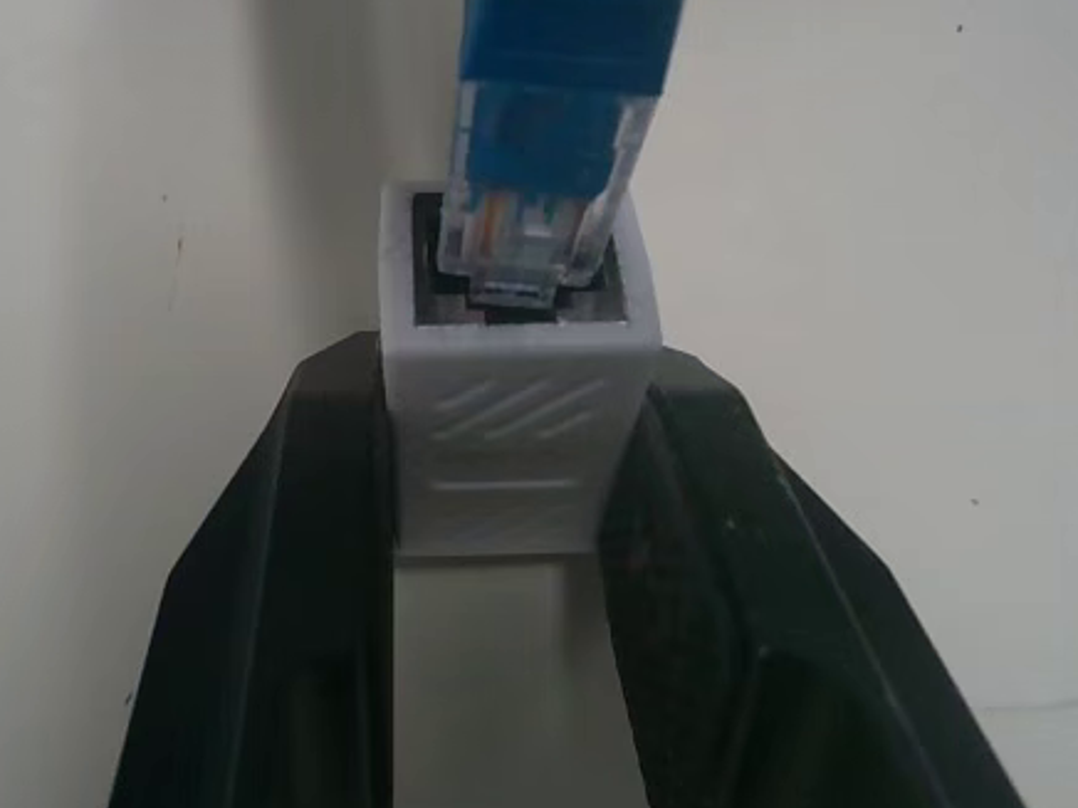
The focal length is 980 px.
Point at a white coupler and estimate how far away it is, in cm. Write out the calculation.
Position in the image: (520, 396)
Edges: (384, 371), (653, 371)
Size in the image = 653 - 384 = 269 px
True size ≈ 2.0 cm
Depth = focal length × true size / size in the image = 980 × 2.0 / 269 = 7.3 cm
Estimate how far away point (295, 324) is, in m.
0.111
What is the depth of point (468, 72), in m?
0.063
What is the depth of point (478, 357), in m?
0.073
